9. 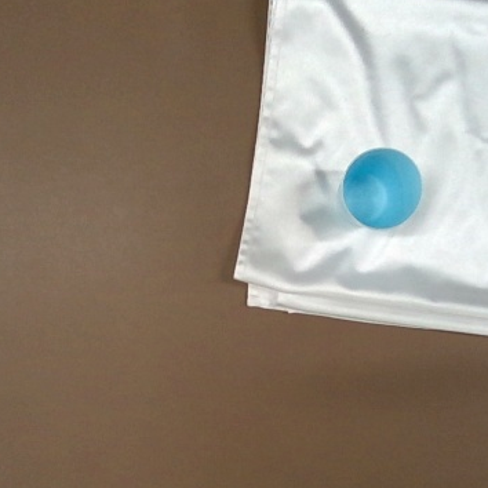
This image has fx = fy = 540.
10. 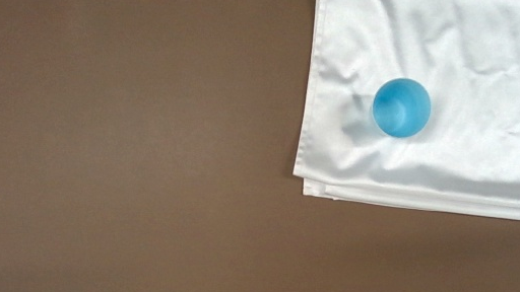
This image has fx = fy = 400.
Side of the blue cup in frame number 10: right.
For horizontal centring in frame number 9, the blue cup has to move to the left.
